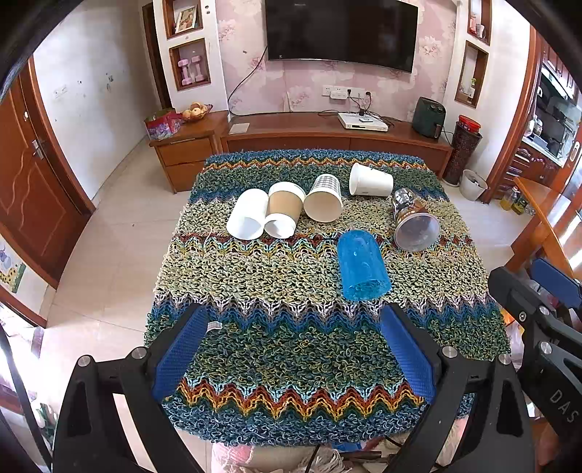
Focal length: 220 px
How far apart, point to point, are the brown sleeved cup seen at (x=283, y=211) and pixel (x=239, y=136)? About 1.11 m, straight-line.
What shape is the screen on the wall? The screen on the wall is rectangular.
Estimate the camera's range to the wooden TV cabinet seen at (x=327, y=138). Its depth is about 1.25 m.
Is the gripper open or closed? It is open.
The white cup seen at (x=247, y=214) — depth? Its depth is about 0.38 m.
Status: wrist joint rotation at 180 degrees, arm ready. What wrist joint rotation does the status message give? The status message gives a wrist joint rotation of 180 degrees.
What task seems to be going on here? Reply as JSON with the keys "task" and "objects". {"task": "picking up or arranging cups", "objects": "cups lying on a patterned cloth"}
